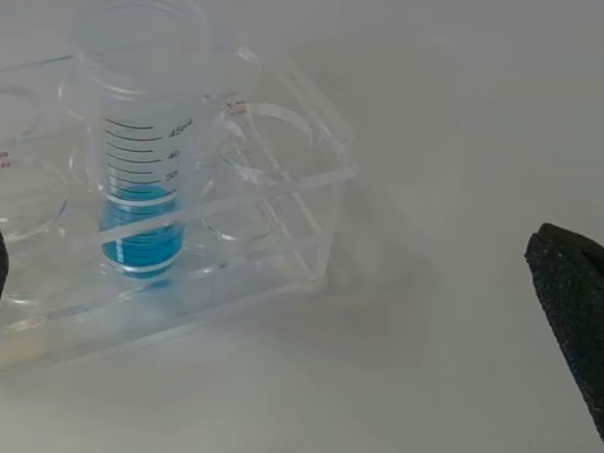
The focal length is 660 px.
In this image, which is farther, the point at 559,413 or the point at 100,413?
the point at 559,413

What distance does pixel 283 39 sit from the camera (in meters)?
0.37

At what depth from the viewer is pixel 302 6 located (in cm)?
39.3

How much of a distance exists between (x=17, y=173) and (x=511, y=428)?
22.1 centimetres

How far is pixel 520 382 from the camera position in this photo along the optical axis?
24.3 centimetres

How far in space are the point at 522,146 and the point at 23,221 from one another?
0.764 feet

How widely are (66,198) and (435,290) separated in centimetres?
15.5

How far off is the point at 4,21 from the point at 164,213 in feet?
0.75

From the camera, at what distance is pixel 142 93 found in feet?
0.49

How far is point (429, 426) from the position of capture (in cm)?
22.6

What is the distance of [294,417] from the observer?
8.70 inches

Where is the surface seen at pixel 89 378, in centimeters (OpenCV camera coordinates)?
(-7.4, 5.3, 22.0)

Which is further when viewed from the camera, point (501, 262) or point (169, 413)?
point (501, 262)

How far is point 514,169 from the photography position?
320mm

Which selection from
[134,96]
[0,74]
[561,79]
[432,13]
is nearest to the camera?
[134,96]

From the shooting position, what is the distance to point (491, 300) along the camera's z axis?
266mm

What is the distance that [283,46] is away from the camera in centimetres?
36.4

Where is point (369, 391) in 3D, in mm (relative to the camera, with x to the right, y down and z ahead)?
(23, 58, 232)

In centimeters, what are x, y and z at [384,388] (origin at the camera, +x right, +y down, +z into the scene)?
(2.8, 5.7, 23.3)

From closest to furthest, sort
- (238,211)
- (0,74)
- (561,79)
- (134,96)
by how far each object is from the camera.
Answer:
(134,96) → (238,211) → (0,74) → (561,79)

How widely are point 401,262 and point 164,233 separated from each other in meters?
0.11

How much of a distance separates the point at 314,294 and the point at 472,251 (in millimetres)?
72
